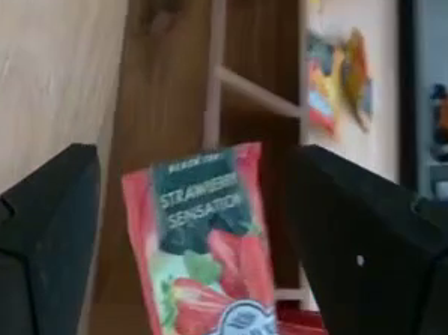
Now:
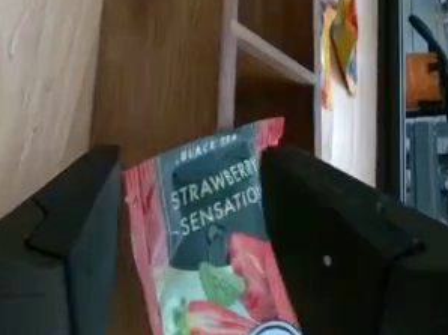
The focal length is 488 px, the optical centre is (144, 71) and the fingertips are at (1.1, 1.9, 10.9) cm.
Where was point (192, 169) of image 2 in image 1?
[178, 179]
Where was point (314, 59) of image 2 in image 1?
[300, 96]
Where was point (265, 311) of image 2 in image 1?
[239, 291]
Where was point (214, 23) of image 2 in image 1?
[202, 67]
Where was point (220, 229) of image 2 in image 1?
[201, 225]
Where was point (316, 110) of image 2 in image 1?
[303, 140]
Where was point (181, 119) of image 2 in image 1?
[177, 142]
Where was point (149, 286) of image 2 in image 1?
[143, 263]
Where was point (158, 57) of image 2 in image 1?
[161, 94]
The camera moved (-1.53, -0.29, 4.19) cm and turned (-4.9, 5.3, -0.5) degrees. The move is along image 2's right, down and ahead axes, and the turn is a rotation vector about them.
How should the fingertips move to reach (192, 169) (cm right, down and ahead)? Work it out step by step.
Match in image 1: (178, 179)
Lens distortion: small
With the camera's turn undone = (178, 179) rotated by (4.9, -5.3, 0.5) degrees = (132, 136)
Disparity in x = 132 - 192 = -60 px
Pixels from centre = 132 - 144 = -12 px
Depth = (focal length · move right - pixels from centre · move ahead) / disparity = (488 · (-1.53) - (-12) · 4.19) / (-60) = (-746.64 - (-50.28)) / (-60) = -696.36 / (-60) = 11.6 cm
Right of the camera = (x - centre x) · depth / focal length = (192 - 144) · 11.6 / 488 = 1.1 cm
Down from the camera = (y - centre y) · depth / focal length = (169 - 71) · 11.6 / 488 = 2.3 cm
Offset = (right, down, depth) - fingertips = (1.1, 2.3, 11.6) - (1.1, 1.9, 10.9) = (0.0, 0.4, 0.7) cm
Would the fingertips close on that exact spot? yes
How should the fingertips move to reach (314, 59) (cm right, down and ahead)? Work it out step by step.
Match in image 1: (300, 96)
Lens distortion: small
With the camera's turn undone = (300, 96) rotated by (4.9, -5.3, 0.5) degrees = (251, 55)
Disparity in x = 251 - 314 = -63 px
Pixels from centre = 251 - 144 = 107 px
Depth = (focal length · move right - pixels from centre · move ahead) / disparity = (488 · (-1.53) - 107 · 4.19) / (-63) = (-746.64 - 448.33) / (-63) = -1194.97 / (-63) = 19.0 cm
Right of the camera = (x - centre x) · depth / focal length = (314 - 144) · 19.0 / 488 = 6.6 cm
Down from the camera = (y - centre y) · depth / focal length = (59 - 71) · 19.0 / 488 = -0.5 cm
Offset = (right, down, depth) - fingertips = (6.6, -0.5, 19.0) - (1.1, 1.9, 10.9) = (5.5, -2.4, 8.1) cm
Would the fingertips close on that exact spot? no
